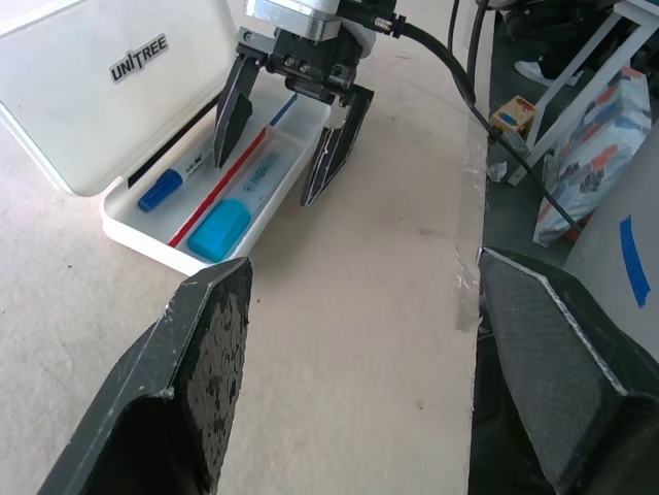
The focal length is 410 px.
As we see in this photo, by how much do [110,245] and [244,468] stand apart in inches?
5.56

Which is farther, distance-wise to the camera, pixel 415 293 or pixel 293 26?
pixel 415 293

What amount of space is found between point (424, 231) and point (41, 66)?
0.251 meters

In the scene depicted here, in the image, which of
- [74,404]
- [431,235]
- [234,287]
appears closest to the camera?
[234,287]

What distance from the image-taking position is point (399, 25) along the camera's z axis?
20.8 centimetres

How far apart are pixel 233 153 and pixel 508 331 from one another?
0.252 metres

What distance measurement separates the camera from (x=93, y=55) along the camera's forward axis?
21.9cm

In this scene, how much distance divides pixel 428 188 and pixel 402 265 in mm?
90

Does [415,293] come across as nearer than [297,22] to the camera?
No

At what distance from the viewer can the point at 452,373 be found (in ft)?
0.792

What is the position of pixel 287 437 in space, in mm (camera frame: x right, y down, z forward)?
(-21, 92, 197)

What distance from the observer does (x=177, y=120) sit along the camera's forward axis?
0.281m

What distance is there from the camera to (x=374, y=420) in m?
0.213

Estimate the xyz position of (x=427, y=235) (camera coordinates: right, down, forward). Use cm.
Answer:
(7.2, -1.0, 30.4)

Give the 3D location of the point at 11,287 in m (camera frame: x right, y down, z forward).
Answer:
(-0.161, 0.019, 0.201)

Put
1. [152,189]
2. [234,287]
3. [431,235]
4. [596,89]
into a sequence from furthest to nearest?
[596,89]
[431,235]
[152,189]
[234,287]

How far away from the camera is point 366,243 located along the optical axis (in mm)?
283

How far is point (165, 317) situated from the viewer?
0.069 m

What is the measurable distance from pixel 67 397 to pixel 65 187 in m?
0.109

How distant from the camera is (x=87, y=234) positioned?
228 mm

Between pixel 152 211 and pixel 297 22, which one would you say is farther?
pixel 152 211

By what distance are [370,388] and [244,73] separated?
0.207 metres

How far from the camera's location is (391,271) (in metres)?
0.275
